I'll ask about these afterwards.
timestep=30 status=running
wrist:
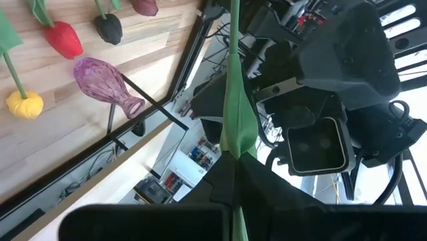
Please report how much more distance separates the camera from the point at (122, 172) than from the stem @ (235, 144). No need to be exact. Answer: ~250 mm
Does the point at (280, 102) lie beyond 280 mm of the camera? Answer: no
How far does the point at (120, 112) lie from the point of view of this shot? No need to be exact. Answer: ~541 mm
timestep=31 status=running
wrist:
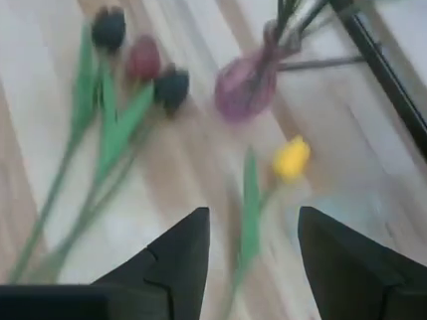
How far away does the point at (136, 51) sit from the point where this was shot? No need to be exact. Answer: ~318 mm
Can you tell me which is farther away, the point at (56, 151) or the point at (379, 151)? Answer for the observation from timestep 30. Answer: the point at (56, 151)
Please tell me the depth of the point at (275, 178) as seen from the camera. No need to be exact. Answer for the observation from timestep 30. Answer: ~74 mm
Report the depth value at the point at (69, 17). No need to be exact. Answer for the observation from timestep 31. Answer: ~341 mm
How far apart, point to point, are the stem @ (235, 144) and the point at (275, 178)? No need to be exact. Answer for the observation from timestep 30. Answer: ~30 mm
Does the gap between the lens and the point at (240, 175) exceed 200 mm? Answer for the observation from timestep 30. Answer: no
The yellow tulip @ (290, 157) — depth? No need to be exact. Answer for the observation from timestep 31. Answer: ~333 mm
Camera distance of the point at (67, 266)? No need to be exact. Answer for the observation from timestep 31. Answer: ~247 mm
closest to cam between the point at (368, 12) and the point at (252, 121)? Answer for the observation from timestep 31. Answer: the point at (368, 12)
